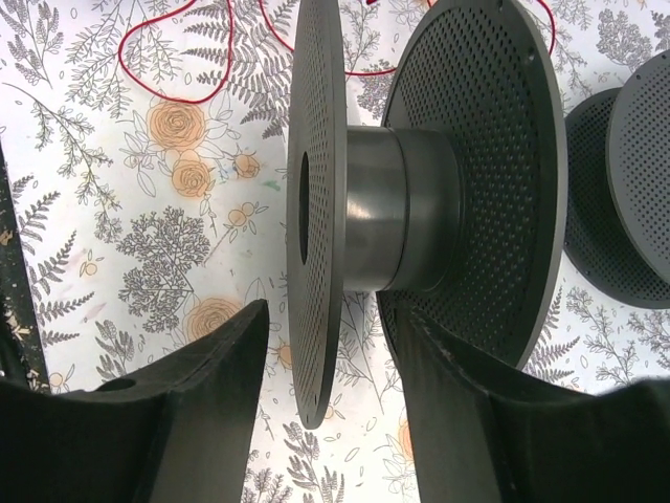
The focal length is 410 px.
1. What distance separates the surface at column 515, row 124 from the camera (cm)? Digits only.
13.4
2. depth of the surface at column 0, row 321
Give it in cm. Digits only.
26.4
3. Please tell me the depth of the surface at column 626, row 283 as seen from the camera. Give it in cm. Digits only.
34.2
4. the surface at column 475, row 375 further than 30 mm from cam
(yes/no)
yes
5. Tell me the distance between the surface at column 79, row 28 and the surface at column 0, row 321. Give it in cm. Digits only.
20.8
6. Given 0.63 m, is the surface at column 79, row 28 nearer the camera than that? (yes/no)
yes
